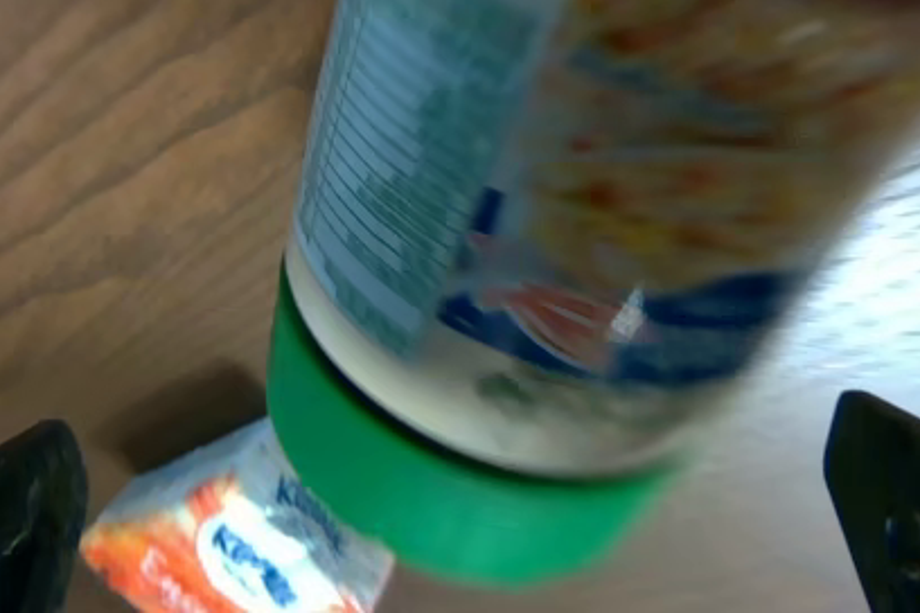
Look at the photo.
If the packet at (213, 542) and the green cap at (479, 523) are sorted by x with reverse=False, which ends up last, the packet at (213, 542) or the green cap at (479, 523)?
A) the green cap
B) the packet
A
Packing a shelf left to right in the order shown in the photo, does the packet at (213, 542) go in after or before the green cap at (479, 523)?
A) before
B) after
A
Sorting items by how far they are from the camera, farthest first, does the green cap at (479, 523) come after the packet at (213, 542)?
A) yes
B) no
A
